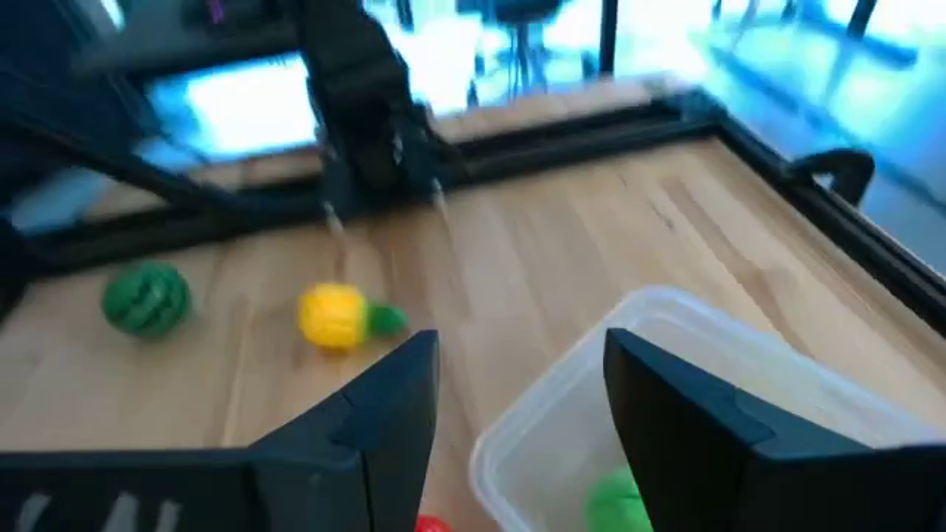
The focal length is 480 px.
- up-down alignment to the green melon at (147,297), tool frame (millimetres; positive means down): 94
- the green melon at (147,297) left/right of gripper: left
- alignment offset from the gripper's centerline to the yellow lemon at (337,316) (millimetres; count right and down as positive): -114, 100
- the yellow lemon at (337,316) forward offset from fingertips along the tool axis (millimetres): 215
